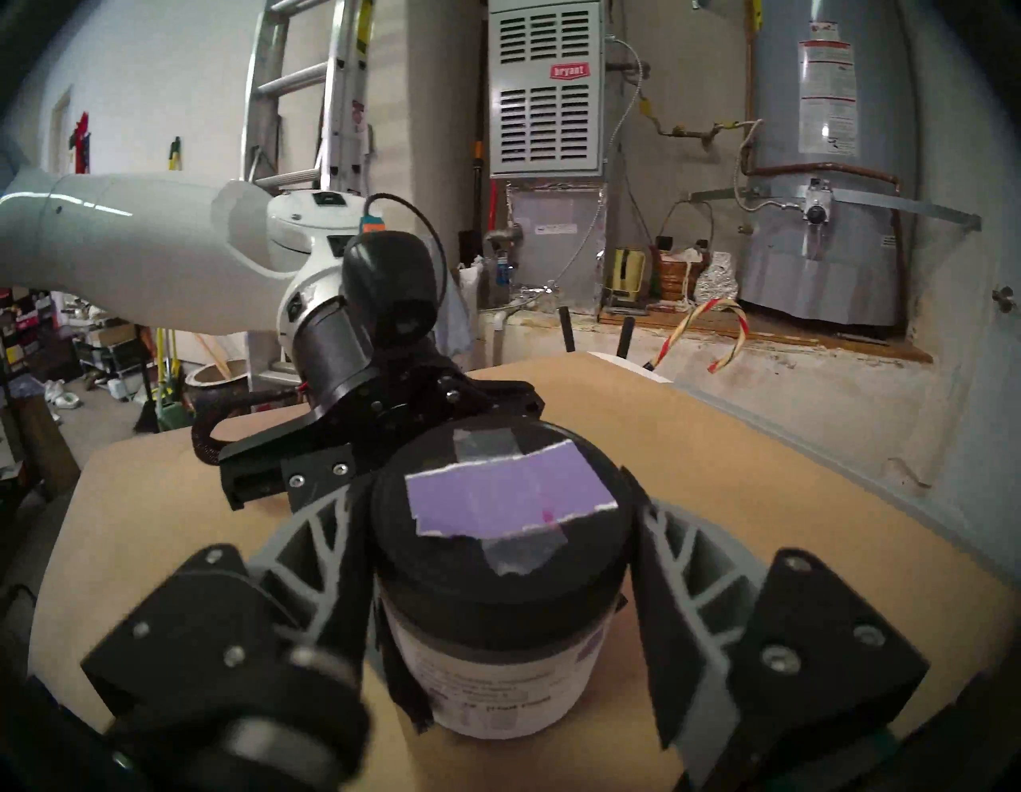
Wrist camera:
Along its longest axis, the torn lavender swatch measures 0.05 metres.
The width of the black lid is 0.06 metres.
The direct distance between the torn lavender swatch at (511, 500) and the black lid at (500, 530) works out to 0.01 metres.
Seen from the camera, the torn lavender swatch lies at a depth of 0.10 metres.
